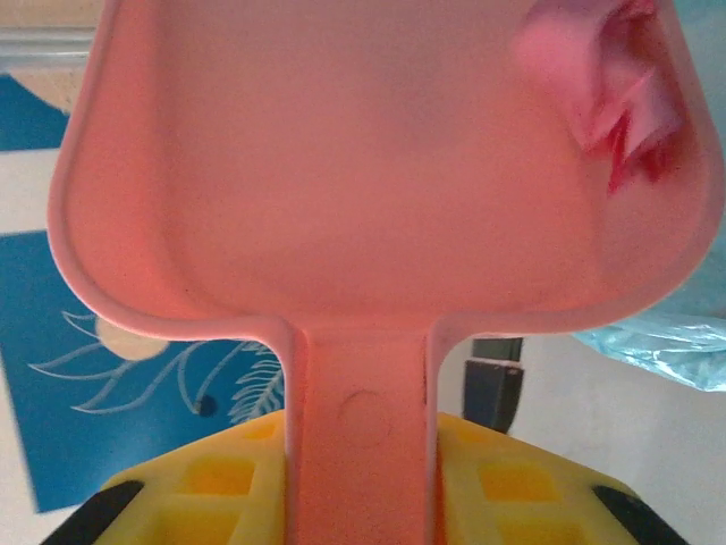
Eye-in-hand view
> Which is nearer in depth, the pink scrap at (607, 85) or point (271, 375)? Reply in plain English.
Pretty sure it's the pink scrap at (607, 85).
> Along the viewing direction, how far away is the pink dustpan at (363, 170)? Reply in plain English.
119 mm from the camera.
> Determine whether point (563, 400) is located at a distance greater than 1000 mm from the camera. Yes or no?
no
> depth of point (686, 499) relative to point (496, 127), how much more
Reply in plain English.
Close to 313 mm.
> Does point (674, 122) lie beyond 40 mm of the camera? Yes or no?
yes
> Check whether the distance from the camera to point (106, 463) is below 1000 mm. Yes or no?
yes
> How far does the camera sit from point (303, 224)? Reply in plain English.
117 mm, roughly.
